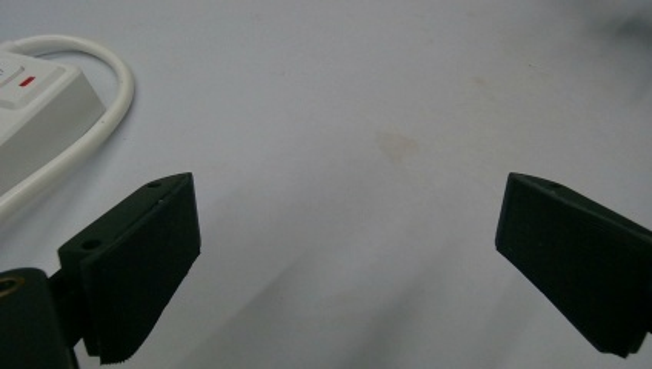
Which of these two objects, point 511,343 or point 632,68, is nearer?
point 511,343

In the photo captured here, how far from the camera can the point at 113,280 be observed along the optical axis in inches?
2.44

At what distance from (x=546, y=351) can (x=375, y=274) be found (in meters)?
0.063

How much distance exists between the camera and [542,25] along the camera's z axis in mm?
262

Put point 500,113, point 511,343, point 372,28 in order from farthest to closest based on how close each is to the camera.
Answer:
point 372,28 > point 500,113 > point 511,343

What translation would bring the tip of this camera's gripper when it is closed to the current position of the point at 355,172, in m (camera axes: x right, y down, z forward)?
(0.004, -0.012, 0.042)

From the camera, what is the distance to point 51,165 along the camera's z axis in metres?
0.129

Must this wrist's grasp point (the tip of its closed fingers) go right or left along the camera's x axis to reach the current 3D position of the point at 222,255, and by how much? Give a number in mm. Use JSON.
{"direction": "left", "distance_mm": 50}

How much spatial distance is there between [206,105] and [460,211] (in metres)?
0.136

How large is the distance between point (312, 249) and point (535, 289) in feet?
0.287

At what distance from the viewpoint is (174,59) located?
0.637 ft

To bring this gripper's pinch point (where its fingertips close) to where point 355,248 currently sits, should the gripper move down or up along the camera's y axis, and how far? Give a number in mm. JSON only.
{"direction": "down", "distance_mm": 19}

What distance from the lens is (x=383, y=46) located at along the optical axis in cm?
21.9

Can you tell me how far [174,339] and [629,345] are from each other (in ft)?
0.390

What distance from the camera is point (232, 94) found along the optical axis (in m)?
0.180

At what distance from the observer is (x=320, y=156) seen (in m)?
0.159

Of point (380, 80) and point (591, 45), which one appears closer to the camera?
point (380, 80)

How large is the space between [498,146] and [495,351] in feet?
0.335

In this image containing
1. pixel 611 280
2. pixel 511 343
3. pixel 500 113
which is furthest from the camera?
pixel 500 113

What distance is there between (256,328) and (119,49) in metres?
0.182

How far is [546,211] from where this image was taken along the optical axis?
79 mm

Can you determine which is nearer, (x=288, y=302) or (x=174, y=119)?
(x=288, y=302)

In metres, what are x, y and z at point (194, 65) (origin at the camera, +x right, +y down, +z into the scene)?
(-0.075, -0.069, 0.192)

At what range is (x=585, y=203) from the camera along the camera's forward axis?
0.073m

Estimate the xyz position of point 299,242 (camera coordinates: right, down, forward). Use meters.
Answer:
(-0.010, 0.023, 0.132)

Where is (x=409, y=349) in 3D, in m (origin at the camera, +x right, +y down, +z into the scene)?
(0.029, 0.056, 0.111)

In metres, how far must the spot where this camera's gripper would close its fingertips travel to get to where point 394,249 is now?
0.033
